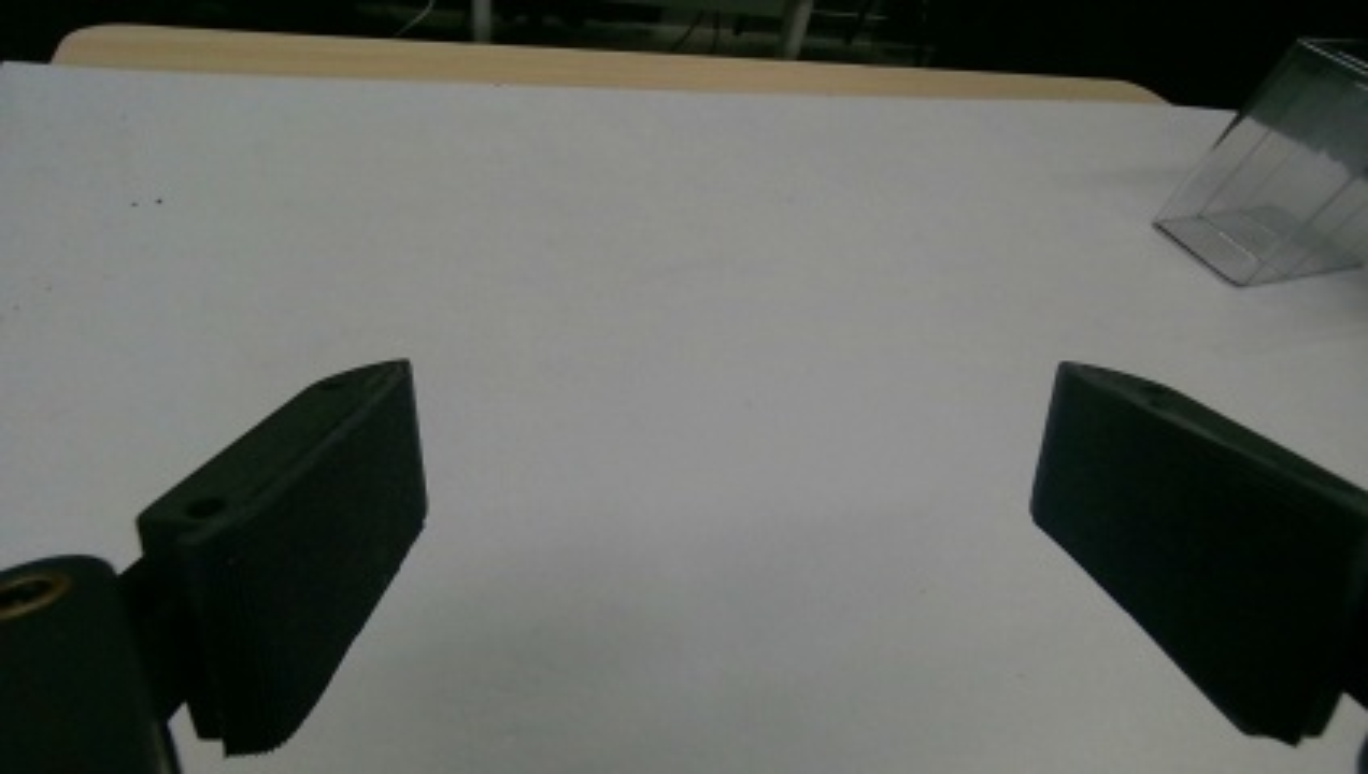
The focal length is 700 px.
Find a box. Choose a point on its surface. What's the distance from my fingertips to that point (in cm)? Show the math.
Where the fingertips would meet: pixel (743, 433), depth ≈ 11.4 cm
Box: pixel (1282, 185), depth ≈ 34.9 cm
Forward = object depth - fingertip depth = 34.9 - 11.4 = 23.5 cm
Right of the fingertips ≈ 29.1 cm
Down from the fingertips ≈ -10.9 cm
Straight-line distance = sqrt(forward^2 + right^2 + down^2) = sqrt(23.5^2 + 29.1^2 + (-10.9)^2) = 39.0 cm
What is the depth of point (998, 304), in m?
0.312
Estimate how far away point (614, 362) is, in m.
0.244
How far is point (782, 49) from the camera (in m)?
1.766
